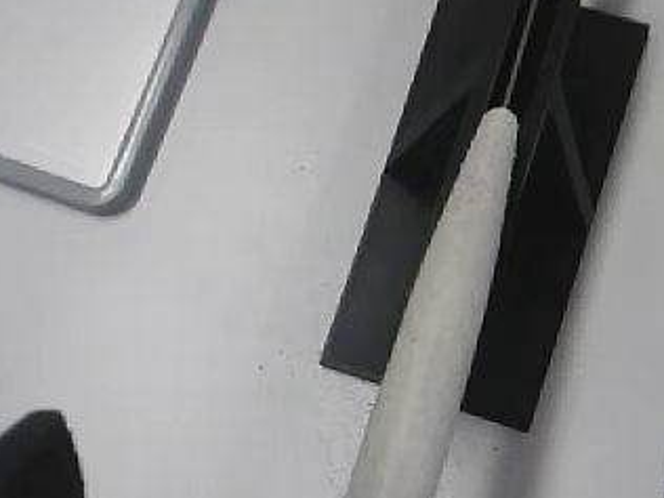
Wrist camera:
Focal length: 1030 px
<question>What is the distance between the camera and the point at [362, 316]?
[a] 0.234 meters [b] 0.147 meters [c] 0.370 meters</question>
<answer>c</answer>
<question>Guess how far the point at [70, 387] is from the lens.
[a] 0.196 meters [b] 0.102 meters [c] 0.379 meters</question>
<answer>c</answer>
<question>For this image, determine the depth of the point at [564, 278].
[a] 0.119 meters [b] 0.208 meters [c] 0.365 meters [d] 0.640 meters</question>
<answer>c</answer>
